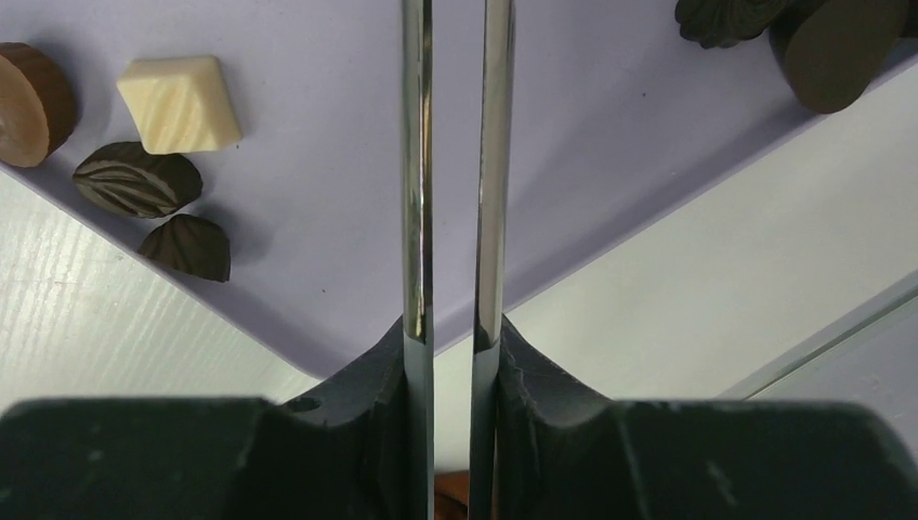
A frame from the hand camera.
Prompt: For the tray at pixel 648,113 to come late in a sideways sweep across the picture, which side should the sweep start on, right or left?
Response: left

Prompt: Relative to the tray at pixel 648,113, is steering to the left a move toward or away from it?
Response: away from

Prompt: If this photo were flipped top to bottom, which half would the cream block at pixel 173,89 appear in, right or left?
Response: left

